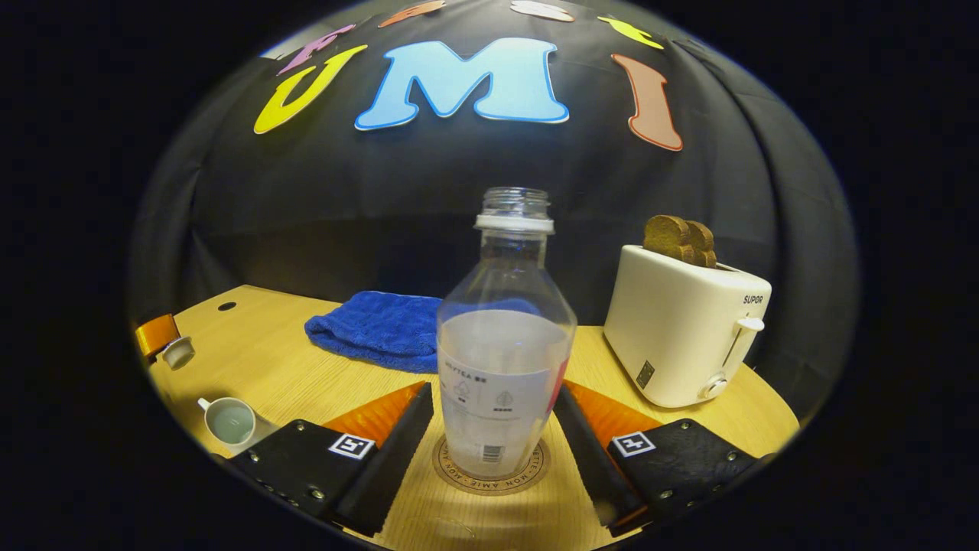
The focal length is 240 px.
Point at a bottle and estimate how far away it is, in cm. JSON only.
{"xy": [508, 322], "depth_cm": 7.5}
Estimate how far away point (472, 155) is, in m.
0.307
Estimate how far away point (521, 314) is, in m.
0.076
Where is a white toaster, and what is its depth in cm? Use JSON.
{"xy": [684, 324], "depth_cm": 14.8}
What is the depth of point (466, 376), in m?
0.078
